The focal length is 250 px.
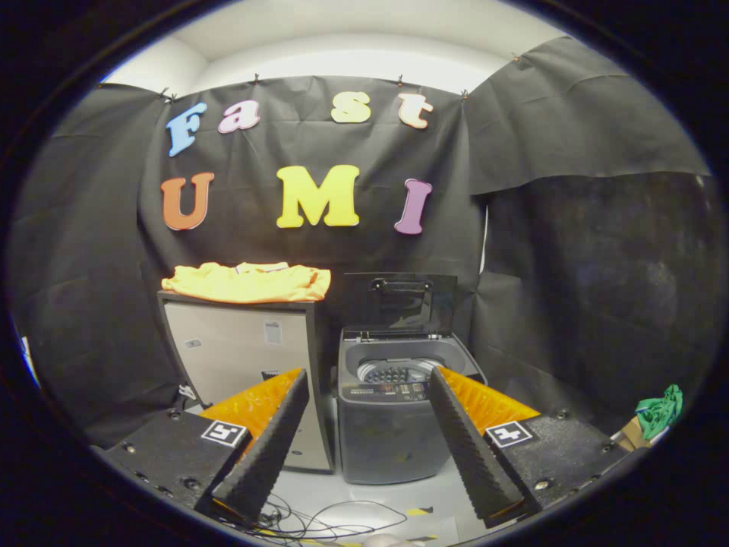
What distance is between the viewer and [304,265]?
3.652 feet

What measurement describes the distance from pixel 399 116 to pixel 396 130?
11.6cm

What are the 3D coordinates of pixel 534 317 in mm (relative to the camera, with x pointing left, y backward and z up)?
(-679, -789, -203)

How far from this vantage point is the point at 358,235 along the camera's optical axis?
1126 mm

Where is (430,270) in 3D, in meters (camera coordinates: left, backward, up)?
(-0.324, -1.183, 0.020)

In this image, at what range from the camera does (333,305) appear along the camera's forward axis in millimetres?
799

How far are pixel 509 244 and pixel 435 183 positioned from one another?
0.505 metres

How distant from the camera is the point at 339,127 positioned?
3.270 feet

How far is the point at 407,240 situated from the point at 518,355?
2.673 feet

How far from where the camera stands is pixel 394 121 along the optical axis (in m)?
1.026

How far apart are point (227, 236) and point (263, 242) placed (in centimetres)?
19.6

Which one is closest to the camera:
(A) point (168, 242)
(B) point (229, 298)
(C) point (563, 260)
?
(B) point (229, 298)

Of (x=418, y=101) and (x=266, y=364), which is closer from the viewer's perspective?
(x=266, y=364)

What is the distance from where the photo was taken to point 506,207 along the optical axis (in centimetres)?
93.4

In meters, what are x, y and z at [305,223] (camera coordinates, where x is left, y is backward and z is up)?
(0.269, -1.077, 0.260)

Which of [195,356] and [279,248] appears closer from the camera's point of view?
[195,356]

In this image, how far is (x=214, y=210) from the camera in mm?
986

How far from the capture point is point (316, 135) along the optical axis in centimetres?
99.0

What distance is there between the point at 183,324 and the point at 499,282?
3.972 ft

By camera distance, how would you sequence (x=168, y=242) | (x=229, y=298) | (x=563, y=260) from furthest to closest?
(x=168, y=242) → (x=563, y=260) → (x=229, y=298)

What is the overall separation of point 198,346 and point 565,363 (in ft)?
3.906

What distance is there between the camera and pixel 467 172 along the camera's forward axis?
1081 millimetres

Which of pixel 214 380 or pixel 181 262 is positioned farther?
pixel 181 262
